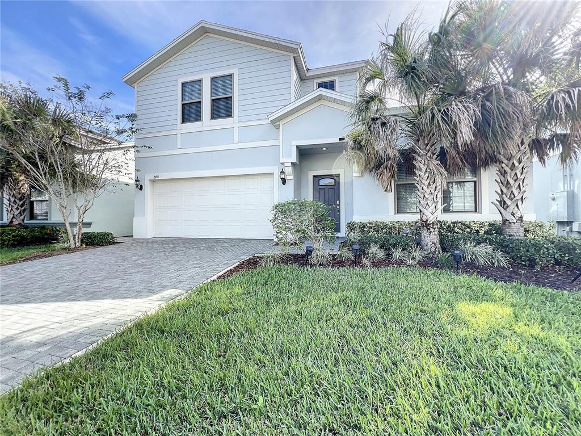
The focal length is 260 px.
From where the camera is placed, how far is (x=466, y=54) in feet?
16.9

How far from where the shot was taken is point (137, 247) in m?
8.70

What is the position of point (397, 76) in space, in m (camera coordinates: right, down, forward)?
(2.25, -2.98, 5.43)

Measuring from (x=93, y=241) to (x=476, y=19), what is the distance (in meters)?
12.6

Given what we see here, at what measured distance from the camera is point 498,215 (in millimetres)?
7605

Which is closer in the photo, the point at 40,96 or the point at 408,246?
the point at 408,246

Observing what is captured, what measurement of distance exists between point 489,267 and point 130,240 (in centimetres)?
1177

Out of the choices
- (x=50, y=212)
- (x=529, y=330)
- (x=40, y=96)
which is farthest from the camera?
(x=50, y=212)

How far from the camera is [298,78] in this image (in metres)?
10.6

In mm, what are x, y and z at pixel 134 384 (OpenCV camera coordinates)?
(-1185, 1258, 1956)

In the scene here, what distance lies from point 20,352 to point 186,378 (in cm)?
197

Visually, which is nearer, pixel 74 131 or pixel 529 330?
pixel 529 330

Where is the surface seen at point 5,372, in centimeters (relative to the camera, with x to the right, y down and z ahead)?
(-248, 134, 225)

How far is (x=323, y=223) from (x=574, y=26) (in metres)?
5.81

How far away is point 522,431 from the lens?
1.47m

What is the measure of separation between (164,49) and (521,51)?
11.2 metres

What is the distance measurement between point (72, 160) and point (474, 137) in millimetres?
11761

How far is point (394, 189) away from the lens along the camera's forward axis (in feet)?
27.1

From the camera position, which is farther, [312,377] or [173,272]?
[173,272]

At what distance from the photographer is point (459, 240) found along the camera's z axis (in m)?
5.95

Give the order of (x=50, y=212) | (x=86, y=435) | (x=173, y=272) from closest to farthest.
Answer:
(x=86, y=435), (x=173, y=272), (x=50, y=212)

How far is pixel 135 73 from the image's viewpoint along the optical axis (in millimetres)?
10578

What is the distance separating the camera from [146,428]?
1.59 metres
